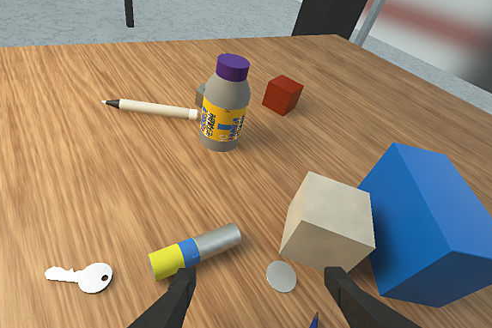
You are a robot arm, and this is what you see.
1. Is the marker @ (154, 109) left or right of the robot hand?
Left
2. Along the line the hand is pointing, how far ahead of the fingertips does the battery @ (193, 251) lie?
About 1.6 in
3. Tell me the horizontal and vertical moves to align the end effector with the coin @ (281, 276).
0.8 in right, 1.0 in down
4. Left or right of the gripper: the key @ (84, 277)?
Left
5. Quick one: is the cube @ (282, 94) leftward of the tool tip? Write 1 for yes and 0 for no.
0
